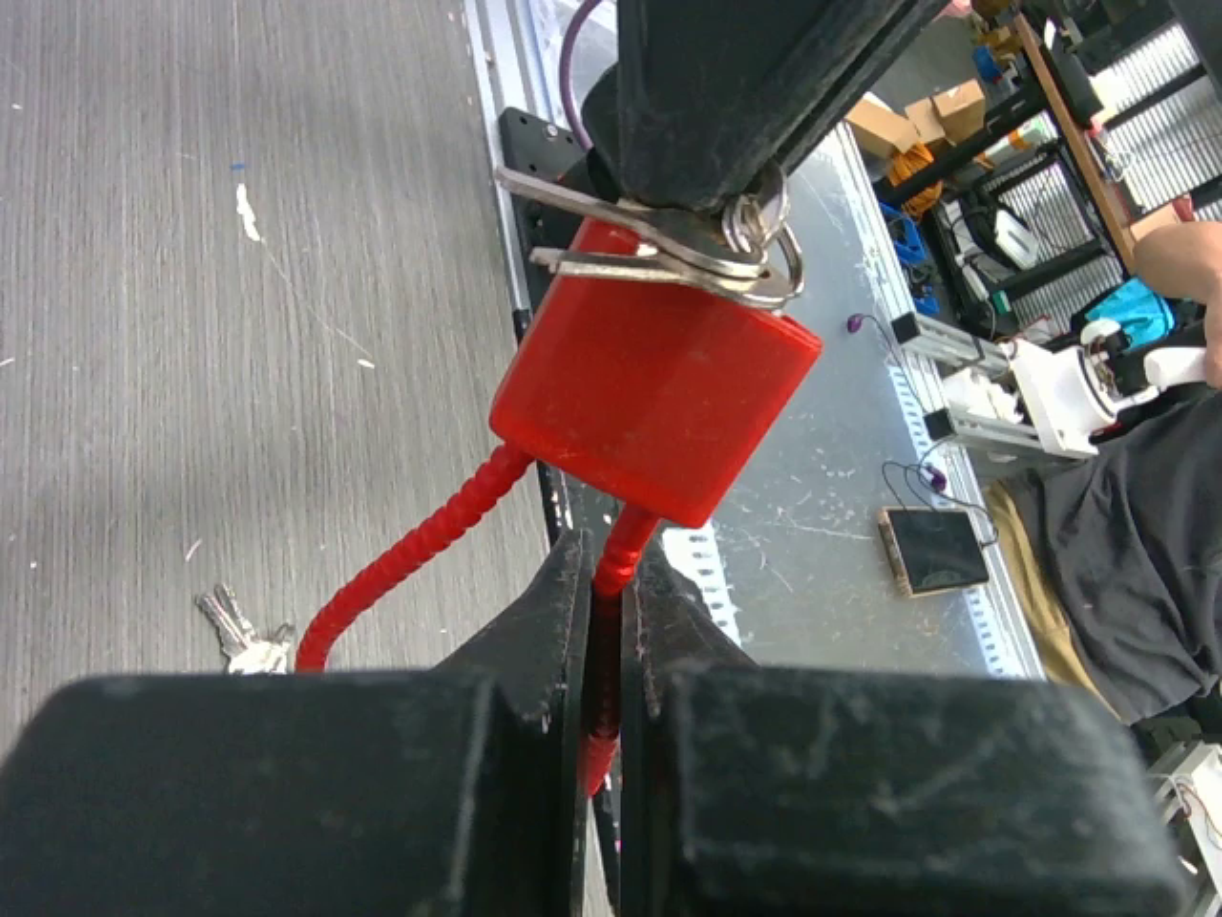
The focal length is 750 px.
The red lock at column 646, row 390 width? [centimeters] About 3 cm
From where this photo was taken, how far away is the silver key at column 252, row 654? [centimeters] About 29 cm
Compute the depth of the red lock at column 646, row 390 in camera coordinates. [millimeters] About 91 mm
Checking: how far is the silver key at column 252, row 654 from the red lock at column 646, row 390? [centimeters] About 26 cm
